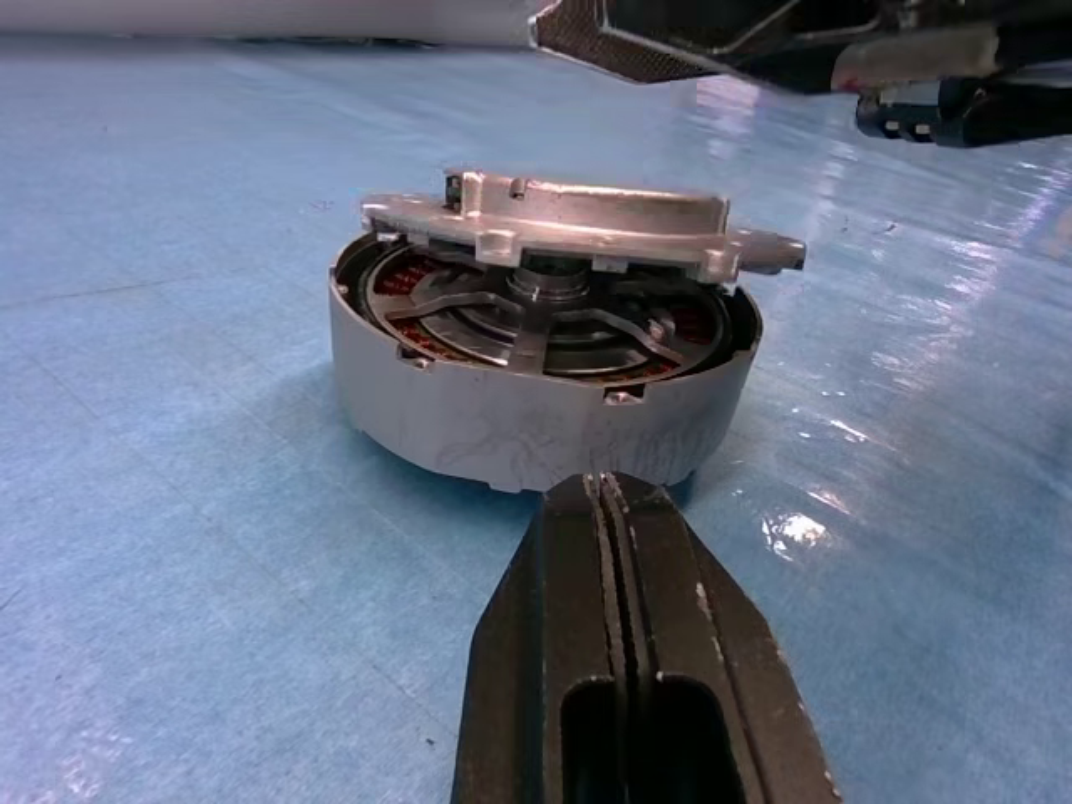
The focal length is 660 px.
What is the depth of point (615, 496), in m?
0.087
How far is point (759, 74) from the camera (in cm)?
11.8
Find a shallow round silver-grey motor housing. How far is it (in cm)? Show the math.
Position in the image: (533, 334)
Edges: (333, 314), (751, 358)
Size in the image = sqrt((751 - 333)**2 + (358 - 314)**2) = 420 px
Actual size ~ 8.5 cm
Distance = focal length * actual size / size in the image = 660 * 8.5 / 420 = 13.4 cm
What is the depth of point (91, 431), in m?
0.141
